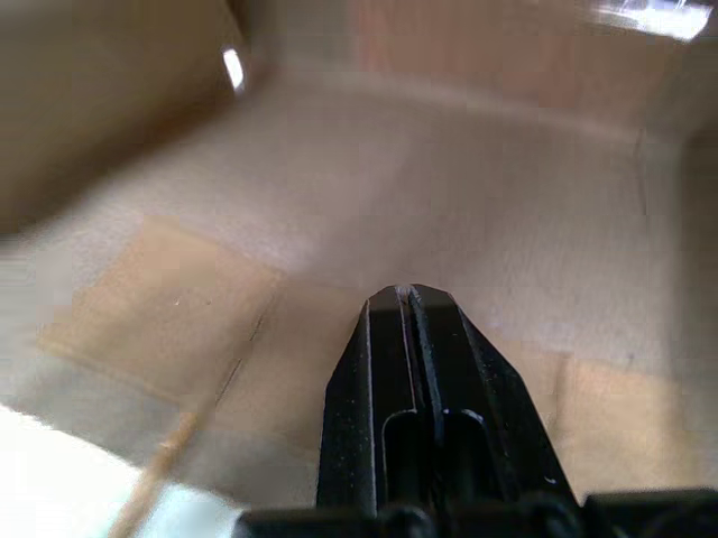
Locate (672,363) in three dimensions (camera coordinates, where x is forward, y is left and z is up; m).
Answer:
(0.101, -0.074, -0.022)

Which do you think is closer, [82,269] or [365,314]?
[365,314]

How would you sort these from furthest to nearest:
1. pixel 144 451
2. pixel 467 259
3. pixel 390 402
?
pixel 467 259
pixel 144 451
pixel 390 402

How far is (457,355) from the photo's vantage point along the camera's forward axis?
0.07m

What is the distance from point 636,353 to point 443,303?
0.190 feet

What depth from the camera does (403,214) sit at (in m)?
0.13

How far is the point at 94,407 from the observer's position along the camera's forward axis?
0.09 m

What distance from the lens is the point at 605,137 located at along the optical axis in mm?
147

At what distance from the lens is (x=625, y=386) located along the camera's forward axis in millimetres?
98

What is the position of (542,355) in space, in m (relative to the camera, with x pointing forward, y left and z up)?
(0.103, -0.044, -0.020)

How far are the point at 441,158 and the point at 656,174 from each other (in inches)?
2.66

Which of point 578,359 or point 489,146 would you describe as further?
point 489,146

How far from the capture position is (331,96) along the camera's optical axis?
0.522ft

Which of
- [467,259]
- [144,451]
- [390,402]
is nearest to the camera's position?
[390,402]

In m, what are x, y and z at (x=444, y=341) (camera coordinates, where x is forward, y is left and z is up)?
(0.071, -0.015, -0.011)

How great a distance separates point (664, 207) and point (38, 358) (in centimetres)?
16.9

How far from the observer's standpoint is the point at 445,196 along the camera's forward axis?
13.4cm

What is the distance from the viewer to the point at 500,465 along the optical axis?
0.184 feet

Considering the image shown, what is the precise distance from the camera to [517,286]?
11.5cm

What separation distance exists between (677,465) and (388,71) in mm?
144

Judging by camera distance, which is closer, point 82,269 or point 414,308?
point 414,308

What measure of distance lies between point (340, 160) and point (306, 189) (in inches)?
0.65
